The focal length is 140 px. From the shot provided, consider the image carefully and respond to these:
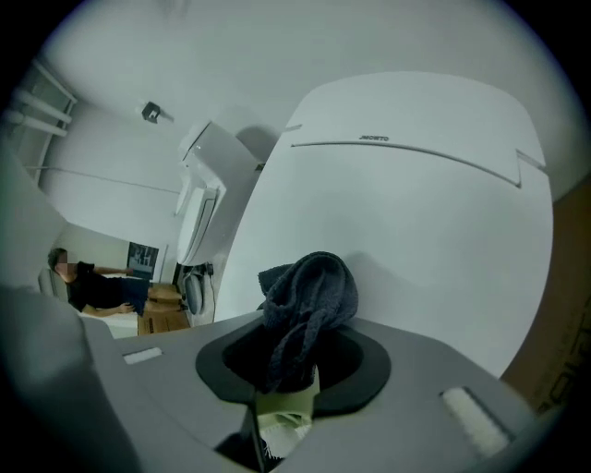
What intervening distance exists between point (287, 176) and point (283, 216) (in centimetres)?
6.4

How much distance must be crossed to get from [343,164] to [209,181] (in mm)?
879

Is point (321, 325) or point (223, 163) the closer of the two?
point (321, 325)

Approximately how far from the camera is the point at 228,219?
0.673 m

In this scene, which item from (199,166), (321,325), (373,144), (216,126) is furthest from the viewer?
(199,166)

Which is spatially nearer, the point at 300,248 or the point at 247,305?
the point at 300,248

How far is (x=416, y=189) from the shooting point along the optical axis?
0.320 feet

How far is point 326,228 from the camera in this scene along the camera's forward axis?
0.474ft

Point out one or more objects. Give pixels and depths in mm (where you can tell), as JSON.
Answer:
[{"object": "cloth", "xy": [309, 297], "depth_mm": 84}, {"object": "brush", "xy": [284, 409]}]

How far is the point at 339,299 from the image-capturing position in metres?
0.079

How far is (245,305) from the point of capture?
0.198 meters

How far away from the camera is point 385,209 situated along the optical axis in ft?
0.369

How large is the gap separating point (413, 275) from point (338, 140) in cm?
17.7

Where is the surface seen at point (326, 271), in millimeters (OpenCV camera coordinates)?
(22, 21, 95)

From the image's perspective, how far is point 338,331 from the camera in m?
0.069

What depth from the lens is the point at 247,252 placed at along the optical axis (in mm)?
217

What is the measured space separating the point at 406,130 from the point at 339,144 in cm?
8.3

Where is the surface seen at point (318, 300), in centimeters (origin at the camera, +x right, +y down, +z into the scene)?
(1.4, 3.7, 8.2)
